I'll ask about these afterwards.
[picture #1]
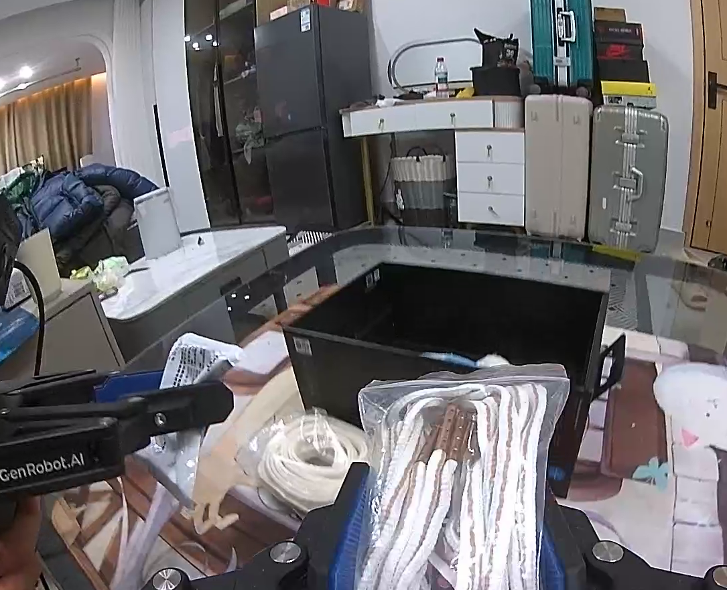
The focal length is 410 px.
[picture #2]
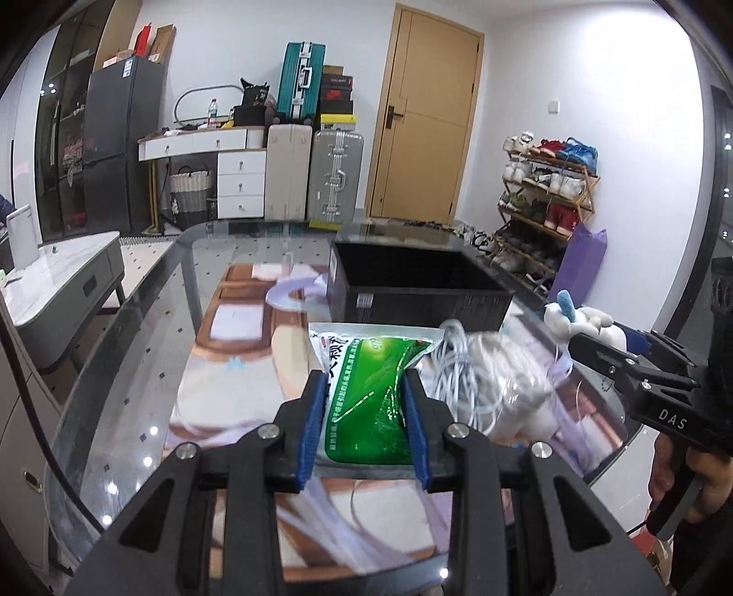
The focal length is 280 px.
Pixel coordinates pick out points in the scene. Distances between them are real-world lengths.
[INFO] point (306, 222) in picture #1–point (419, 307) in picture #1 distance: 2.31 metres
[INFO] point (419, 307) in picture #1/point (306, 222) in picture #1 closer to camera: point (419, 307) in picture #1
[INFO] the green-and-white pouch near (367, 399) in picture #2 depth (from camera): 0.11 metres
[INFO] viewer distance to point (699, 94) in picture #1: 1.44 metres
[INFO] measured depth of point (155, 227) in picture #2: 1.70 metres
